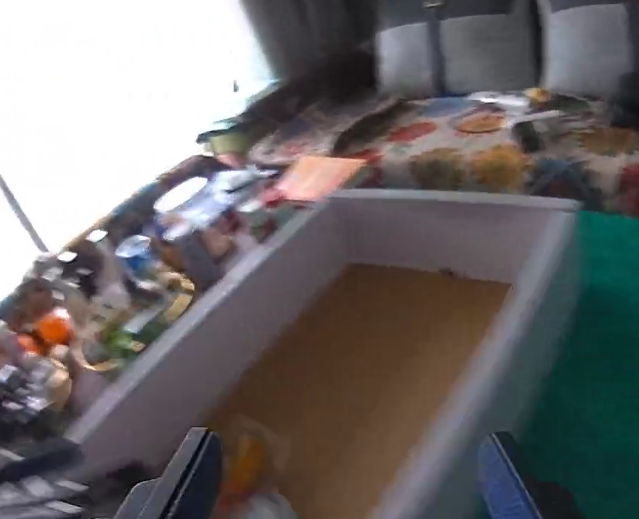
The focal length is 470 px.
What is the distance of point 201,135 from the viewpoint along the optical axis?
1777mm

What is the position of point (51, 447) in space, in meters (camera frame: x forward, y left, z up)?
(0.273, 0.189, -0.124)

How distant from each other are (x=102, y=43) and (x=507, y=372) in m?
2.357

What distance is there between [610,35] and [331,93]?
0.997 metres

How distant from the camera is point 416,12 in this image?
4.423 ft

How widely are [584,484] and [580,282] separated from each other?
0.732 ft

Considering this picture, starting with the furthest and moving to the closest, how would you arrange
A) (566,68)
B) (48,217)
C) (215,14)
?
(48,217), (215,14), (566,68)

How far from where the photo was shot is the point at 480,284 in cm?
51.3

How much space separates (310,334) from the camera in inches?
21.63

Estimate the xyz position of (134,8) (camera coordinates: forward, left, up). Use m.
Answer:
(1.939, 0.892, 1.232)

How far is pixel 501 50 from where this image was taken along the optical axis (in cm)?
121.2

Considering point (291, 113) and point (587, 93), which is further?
point (291, 113)

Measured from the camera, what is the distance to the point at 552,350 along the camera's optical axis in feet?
1.246

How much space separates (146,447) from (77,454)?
0.540ft

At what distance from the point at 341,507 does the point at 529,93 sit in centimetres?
113.4

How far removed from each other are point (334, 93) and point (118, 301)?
1.169 m

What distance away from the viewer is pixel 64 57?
194.4 cm

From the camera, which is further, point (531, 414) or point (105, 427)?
point (105, 427)

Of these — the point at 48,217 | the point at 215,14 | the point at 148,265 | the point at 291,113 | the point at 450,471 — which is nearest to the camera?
the point at 450,471

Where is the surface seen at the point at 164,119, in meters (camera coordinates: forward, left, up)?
(2.255, 0.783, 0.722)

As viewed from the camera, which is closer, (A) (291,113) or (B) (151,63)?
(A) (291,113)

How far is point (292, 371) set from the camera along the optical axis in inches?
20.01

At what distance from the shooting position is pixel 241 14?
1.688 m
